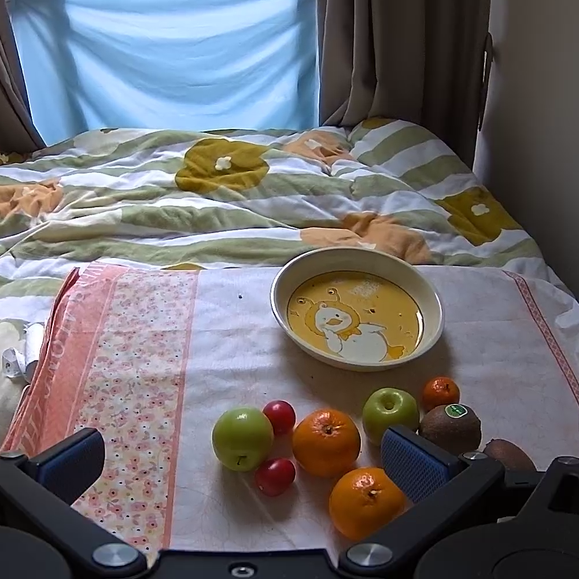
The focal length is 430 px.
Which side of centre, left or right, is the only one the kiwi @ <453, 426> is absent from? Left.
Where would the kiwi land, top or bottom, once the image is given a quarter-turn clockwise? Bottom.
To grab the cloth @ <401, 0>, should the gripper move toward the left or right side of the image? Right.
